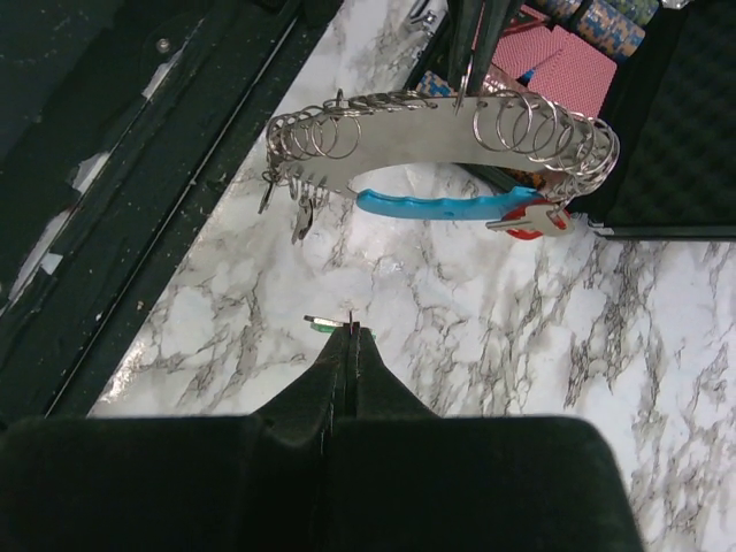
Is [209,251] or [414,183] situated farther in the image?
[414,183]

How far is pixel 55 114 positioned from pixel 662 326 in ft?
1.995

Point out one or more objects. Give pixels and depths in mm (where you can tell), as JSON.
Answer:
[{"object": "red-headed key", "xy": [527, 220], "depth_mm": 215}, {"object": "bright blue curved segment", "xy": [431, 208]}]

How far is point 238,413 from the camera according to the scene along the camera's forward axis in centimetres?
36.6

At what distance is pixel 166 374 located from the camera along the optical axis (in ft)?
1.173

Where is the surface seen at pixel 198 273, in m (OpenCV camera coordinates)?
(-0.143, -0.004, 0.373)

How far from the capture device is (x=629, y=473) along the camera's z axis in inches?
17.52

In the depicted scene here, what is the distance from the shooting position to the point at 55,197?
1.158 feet

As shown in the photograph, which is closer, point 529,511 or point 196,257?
point 529,511

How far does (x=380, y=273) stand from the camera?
411mm

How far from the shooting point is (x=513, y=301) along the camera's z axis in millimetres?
439

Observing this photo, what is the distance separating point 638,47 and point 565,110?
41.7cm

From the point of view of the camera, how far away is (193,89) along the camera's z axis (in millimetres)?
393

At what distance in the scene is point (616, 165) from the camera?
0.438 meters

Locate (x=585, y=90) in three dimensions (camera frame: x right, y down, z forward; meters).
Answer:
(0.221, -0.194, 0.461)

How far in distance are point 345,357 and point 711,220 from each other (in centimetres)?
36.4

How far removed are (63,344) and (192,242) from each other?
124mm

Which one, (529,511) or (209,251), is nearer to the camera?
(529,511)
